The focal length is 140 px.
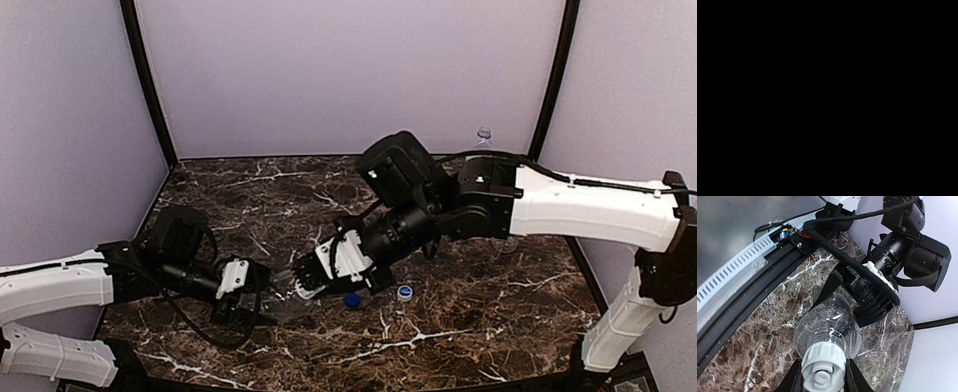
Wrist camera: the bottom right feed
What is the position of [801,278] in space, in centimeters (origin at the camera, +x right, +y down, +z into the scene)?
(-5.9, -4.0, 36.5)

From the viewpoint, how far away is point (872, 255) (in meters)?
0.198

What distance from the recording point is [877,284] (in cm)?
10.5

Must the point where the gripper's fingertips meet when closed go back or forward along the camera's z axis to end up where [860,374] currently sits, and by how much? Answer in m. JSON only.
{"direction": "back", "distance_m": 0.023}

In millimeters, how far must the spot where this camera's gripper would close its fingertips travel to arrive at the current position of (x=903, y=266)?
176

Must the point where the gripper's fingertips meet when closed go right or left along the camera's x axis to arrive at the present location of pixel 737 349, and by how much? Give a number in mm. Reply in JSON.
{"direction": "left", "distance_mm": 180}

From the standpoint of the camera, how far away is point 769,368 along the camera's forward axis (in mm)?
264

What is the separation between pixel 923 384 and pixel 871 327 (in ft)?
1.426

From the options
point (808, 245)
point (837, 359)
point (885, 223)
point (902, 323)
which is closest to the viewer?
point (837, 359)

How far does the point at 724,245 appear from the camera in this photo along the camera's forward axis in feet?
0.869

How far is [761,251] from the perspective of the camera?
31.7cm

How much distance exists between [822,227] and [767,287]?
225 millimetres

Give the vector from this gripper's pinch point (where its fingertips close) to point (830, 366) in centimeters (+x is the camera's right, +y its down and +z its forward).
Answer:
(0.4, -0.7, -1.4)

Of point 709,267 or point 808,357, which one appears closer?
point 808,357

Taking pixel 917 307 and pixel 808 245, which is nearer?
pixel 808 245

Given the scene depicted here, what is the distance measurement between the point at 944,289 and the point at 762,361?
0.762 metres

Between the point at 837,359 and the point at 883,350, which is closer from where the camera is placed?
the point at 837,359

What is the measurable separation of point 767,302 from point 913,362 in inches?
29.98

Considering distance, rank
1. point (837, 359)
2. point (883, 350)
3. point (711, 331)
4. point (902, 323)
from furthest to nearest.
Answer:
1. point (902, 323)
2. point (883, 350)
3. point (711, 331)
4. point (837, 359)

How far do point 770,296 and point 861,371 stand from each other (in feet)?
1.190

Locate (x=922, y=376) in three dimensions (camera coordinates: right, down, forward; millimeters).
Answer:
(487, 404, 480)

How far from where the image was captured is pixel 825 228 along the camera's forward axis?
1.190ft

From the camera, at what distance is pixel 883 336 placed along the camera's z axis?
0.502 m

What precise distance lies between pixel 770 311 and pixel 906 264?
28.2 centimetres

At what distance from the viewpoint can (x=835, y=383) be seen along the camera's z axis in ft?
0.263

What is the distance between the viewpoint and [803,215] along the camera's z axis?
426mm

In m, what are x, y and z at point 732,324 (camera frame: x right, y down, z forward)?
(-0.191, 0.063, 0.247)
